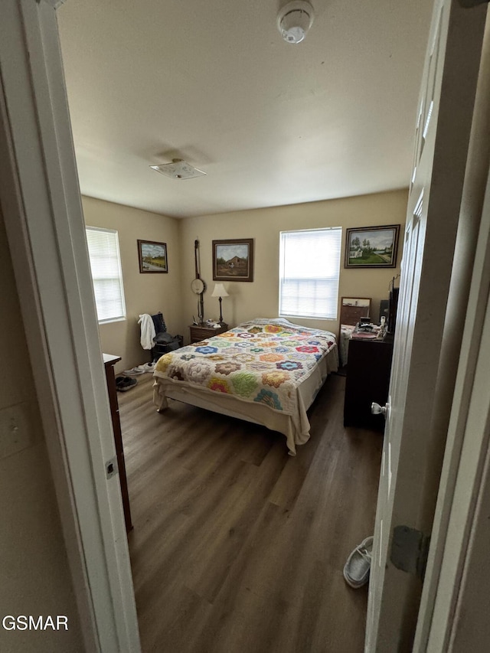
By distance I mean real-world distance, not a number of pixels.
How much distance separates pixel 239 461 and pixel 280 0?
259 centimetres

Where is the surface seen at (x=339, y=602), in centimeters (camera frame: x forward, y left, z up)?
(124, -44, -128)

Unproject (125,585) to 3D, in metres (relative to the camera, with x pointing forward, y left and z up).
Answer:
(0.87, 0.39, -0.85)

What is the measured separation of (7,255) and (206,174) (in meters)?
2.54

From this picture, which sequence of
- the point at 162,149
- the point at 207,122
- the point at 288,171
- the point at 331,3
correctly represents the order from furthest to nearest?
the point at 288,171, the point at 162,149, the point at 207,122, the point at 331,3

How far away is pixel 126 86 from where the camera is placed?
1.48m

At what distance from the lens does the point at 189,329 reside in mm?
5117

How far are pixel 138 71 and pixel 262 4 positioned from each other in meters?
0.70

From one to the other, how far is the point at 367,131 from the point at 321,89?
2.06 ft

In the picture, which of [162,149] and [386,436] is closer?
[386,436]

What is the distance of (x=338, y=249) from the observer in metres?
3.84

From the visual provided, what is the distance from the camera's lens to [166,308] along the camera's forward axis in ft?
16.0

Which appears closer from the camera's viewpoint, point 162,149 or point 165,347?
point 162,149

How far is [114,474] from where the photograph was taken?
2.73 feet

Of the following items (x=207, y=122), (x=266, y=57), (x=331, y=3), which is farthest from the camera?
(x=207, y=122)

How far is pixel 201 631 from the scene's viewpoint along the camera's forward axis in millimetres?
1146

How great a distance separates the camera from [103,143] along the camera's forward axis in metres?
2.09

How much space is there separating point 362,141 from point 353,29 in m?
1.04

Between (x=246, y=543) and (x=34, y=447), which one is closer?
(x=34, y=447)

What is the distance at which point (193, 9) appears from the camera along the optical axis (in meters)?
1.07

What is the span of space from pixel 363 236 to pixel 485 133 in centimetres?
362

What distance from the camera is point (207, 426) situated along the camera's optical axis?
104 inches

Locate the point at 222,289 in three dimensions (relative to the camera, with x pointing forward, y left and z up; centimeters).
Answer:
(454, 38, 62)
